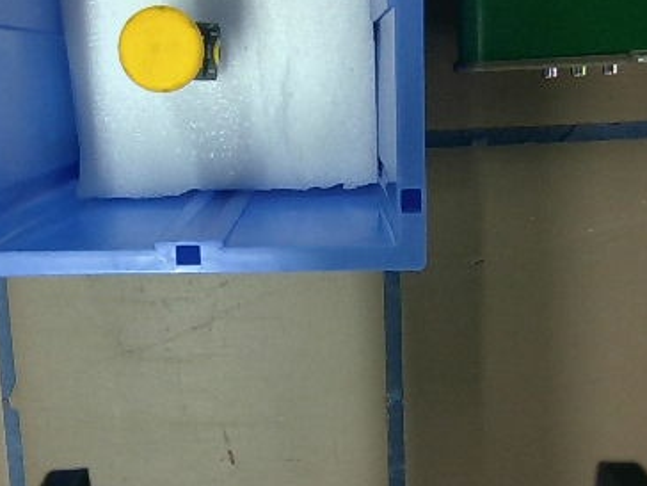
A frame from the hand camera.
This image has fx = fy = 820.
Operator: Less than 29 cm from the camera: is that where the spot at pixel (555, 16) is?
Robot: No.
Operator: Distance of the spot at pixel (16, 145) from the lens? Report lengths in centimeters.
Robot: 38.4
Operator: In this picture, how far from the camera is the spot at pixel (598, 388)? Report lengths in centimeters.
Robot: 50.7
